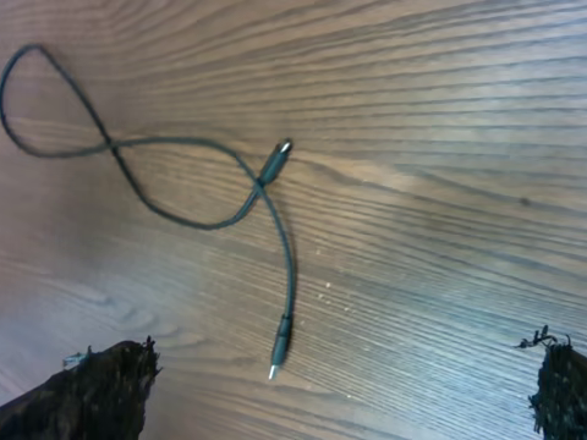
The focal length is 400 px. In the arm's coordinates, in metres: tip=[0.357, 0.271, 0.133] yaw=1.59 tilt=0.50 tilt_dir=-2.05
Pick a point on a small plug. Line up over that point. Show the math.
Small plug: at (286, 322)
Spot straight below the gripper: (461, 237)
Offset right in the image ≈ -0.114 m
Offset up in the image ≈ -0.074 m
Image right, in the arm's axes = (cos(yaw), sin(yaw)) = (cos(1.59), sin(1.59)) = (-0.019, 1.000)
Image up, in the arm's axes = (-sin(yaw), cos(yaw)) = (-1.000, -0.019)
Move = offset right · image right + offset up · image up = -0.114 · (-0.019, 1.000) + (-0.074) · (-1.000, -0.019) = (0.076, -0.113) m
Target = tip + move = (0.357, 0.271) + (0.076, -0.113) = (0.433, 0.158) m
Length of the move = √(0.076² + (-0.113)²) = 0.136 m
Lined up before moving (within 0.02 m)? 0.136 ≥ 0.02, so no
